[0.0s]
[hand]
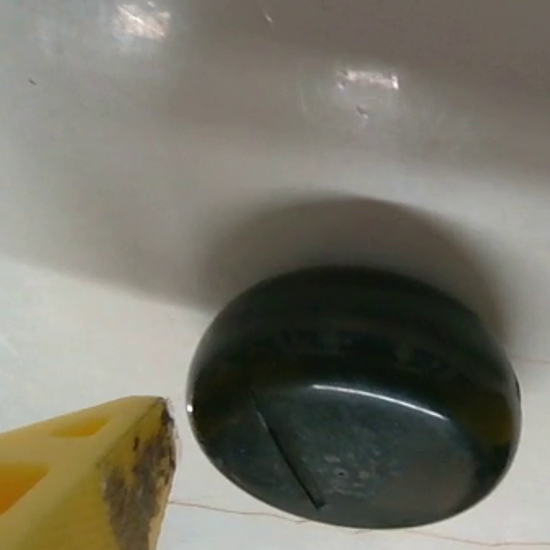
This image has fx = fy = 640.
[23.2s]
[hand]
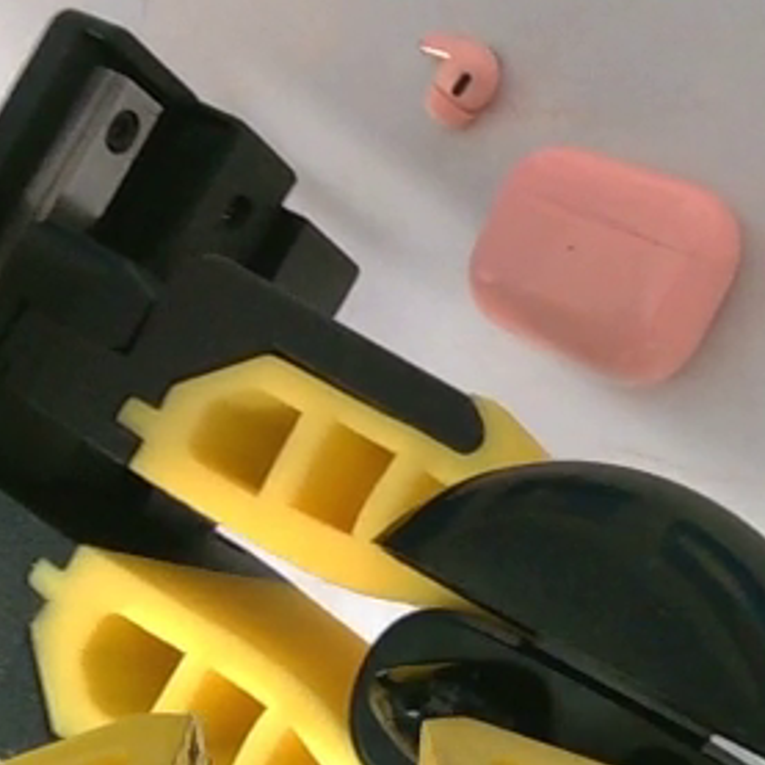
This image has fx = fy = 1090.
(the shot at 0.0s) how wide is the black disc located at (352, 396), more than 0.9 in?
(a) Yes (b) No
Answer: (a)
